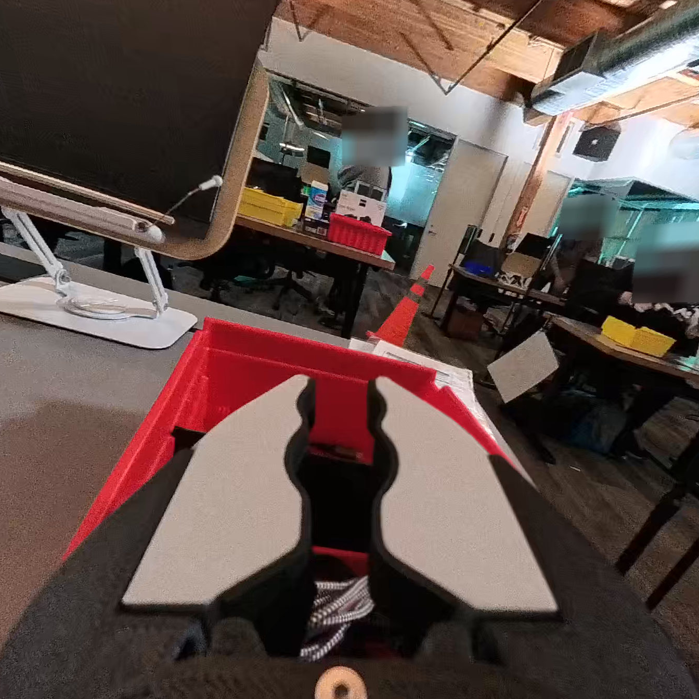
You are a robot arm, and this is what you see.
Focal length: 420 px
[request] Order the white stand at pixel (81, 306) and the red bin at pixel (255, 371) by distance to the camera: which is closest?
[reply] The red bin.
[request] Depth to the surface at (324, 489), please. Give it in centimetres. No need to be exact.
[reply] 26 centimetres.
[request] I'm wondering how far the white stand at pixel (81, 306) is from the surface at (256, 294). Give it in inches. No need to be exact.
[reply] 132 inches.
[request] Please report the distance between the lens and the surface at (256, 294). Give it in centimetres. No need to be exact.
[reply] 382 centimetres.
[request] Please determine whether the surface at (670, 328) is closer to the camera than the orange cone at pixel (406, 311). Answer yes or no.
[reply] Yes.
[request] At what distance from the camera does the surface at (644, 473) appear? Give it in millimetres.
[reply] 2510 millimetres.
